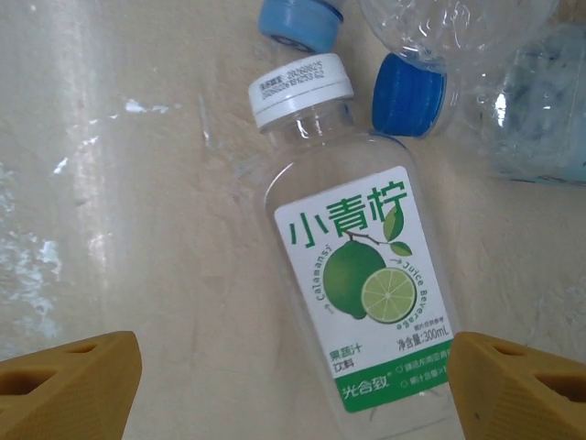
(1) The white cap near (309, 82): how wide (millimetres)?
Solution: About 16 millimetres across.
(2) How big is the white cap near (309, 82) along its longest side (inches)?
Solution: 1.5 inches, roughly.
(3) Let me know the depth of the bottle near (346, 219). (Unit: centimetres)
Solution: 13.4 centimetres.
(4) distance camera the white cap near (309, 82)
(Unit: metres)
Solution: Its depth is about 0.126 metres.
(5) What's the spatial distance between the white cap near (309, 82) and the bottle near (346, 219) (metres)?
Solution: ~0.051 metres
